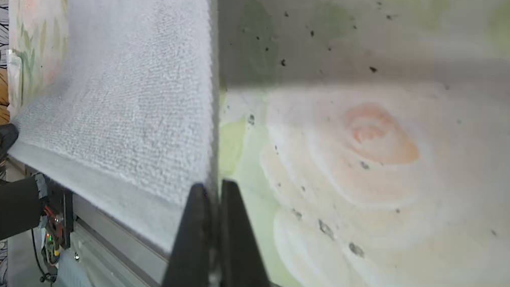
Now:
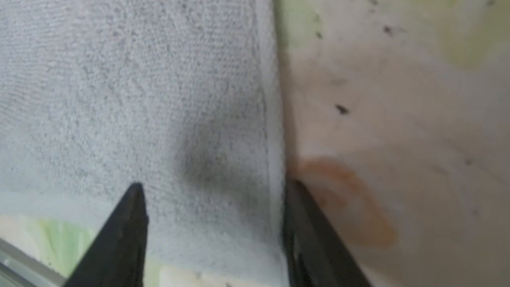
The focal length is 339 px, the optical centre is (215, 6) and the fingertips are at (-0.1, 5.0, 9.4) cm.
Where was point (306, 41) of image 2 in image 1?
[348, 32]
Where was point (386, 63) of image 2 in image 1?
[392, 36]
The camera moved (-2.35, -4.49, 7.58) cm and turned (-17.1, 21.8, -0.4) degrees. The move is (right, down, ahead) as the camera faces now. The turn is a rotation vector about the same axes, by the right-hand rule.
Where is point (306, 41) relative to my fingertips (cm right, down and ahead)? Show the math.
In image 1: (348, 32)
Lens distortion: small
Without the rotation = (348, 32) rotated by (17.1, -21.8, 0.4) degrees = (213, -70)
Disparity in y = -70 - 41 = -111 px
Pixels from centre = -70 - 6 = -76 px
Depth = (focal length * move down - pixels from centre * move ahead) / disparity = (339 * (-4.49) - (-76) * 7.58) / (-111) = (-1522.11 - (-576.08)) / (-111) = -946.03 / (-111) = 8.5 cm
Right of the camera = (x - centre x) * depth / focal length = (306 - 215) * 8.5 / 339 = 2.3 cm
Down from the camera = (y - centre y) * depth / focal length = (41 - 6) * 8.5 / 339 = 0.9 cm
Offset = (right, down, depth) - fingertips = (2.3, 0.9, 8.5) - (-0.1, 5.0, 9.4) = (2.4, -4.1, -0.9) cm
Would closing now pinch that exact spot? no
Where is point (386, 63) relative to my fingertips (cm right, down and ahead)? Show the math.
In image 1: (392, 36)
Lens distortion: small
Without the rotation = (392, 36) rotated by (17.1, -21.8, 0.4) degrees = (250, -64)
Disparity in x = 250 - 386 = -136 px
Pixels from centre = 250 - 215 = 35 px
Depth = (focal length * move right - pixels from centre * move ahead) / disparity = (339 * (-2.35) - 35 * 7.58) / (-136) = (-796.65 - 265.3) / (-136) = -1061.95 / (-136) = 7.8 cm
Right of the camera = (x - centre x) * depth / focal length = (386 - 215) * 7.8 / 339 = 3.9 cm
Down from the camera = (y - centre y) * depth / focal length = (63 - 6) * 7.8 / 339 = 1.3 cm
Offset = (right, down, depth) - fingertips = (3.9, 1.3, 7.8) - (-0.1, 5.0, 9.4) = (4.0, -3.7, -1.6) cm
Would closing now pinch that exact spot? no
